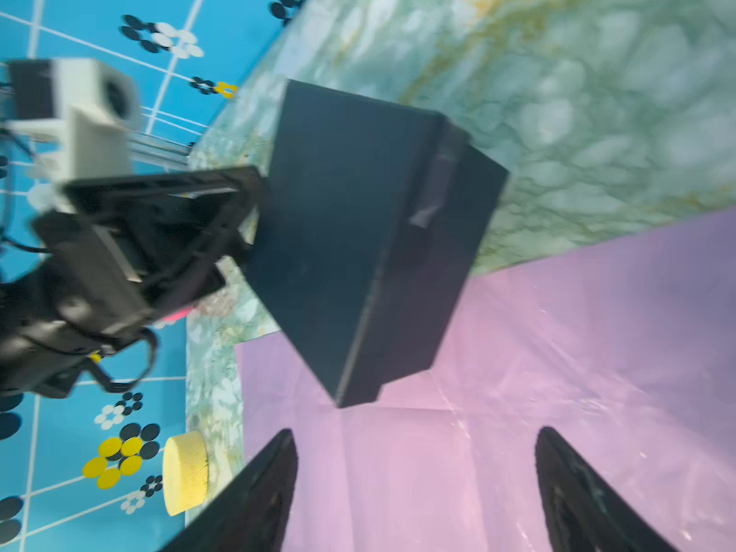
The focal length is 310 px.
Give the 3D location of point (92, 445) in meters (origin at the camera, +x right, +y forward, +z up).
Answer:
(-0.449, 0.583, -0.261)

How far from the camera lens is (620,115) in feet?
0.424

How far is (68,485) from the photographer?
56.1 centimetres

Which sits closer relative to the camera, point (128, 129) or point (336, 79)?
point (128, 129)

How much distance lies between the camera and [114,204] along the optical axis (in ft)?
0.516

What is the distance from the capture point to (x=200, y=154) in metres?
0.578

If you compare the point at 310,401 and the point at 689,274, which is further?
the point at 310,401

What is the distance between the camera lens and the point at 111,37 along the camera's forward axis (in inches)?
17.37

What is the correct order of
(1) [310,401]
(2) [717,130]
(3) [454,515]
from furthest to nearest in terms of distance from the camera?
(1) [310,401]
(3) [454,515]
(2) [717,130]

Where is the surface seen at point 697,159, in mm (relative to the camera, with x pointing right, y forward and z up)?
(136, 109, 45)

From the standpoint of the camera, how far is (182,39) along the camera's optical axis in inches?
17.18

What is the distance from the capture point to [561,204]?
5.76 inches

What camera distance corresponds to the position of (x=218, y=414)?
47.9 centimetres

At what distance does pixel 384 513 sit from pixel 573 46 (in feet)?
0.968

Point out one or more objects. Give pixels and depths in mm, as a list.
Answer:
- paper (571, 382): 140 mm
- box (355, 229): 146 mm

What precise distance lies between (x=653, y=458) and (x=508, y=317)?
0.266 feet

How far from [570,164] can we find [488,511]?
7.10 inches

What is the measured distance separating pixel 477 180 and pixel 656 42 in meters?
0.095
